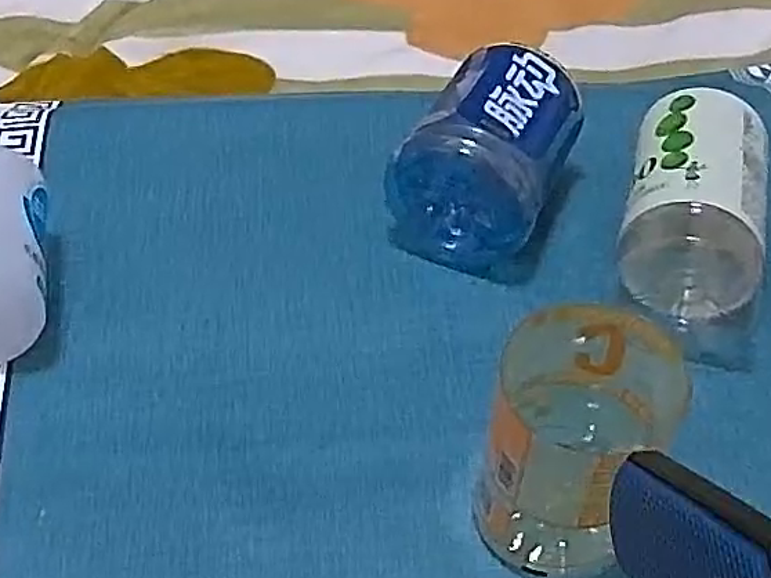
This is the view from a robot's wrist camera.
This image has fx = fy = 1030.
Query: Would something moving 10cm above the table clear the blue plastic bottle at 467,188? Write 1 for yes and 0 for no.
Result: 1
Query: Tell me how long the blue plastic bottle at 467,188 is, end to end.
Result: about 10.0cm
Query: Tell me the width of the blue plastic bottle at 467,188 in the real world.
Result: about 5.8cm
